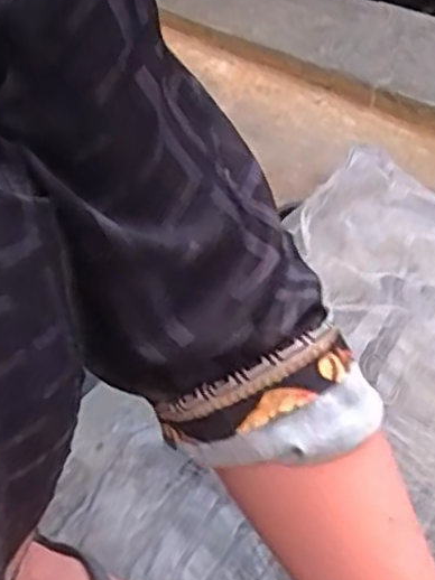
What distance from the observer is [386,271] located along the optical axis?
637 millimetres

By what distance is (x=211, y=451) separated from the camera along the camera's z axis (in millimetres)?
342

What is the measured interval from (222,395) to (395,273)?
0.350m

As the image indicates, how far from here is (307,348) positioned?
12.55 inches

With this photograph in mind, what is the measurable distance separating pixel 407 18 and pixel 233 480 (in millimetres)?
973

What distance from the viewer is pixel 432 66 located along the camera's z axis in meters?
1.091

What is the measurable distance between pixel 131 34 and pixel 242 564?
0.386 m

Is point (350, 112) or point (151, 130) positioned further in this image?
point (350, 112)

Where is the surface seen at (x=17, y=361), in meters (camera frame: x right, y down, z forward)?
(-0.054, 0.019, 0.217)

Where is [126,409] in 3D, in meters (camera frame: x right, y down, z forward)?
(-0.068, 0.089, 0.594)

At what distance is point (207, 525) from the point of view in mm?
524

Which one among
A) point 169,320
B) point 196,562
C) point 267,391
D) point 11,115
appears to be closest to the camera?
point 11,115

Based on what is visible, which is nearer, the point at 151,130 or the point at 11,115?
the point at 11,115

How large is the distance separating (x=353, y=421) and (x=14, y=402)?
15.8 cm

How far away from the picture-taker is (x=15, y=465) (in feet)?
0.813

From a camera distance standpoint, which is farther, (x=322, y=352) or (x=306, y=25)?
(x=306, y=25)

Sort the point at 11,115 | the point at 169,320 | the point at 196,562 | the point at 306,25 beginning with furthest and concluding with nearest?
the point at 306,25 → the point at 196,562 → the point at 169,320 → the point at 11,115

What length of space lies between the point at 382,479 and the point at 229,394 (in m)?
0.084

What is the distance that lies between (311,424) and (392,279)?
0.335 metres

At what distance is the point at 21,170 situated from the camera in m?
0.219

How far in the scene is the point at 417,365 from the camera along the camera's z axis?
21.62 inches

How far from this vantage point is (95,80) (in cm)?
21.2

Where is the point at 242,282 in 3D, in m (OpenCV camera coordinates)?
(0.010, -0.003, 0.299)
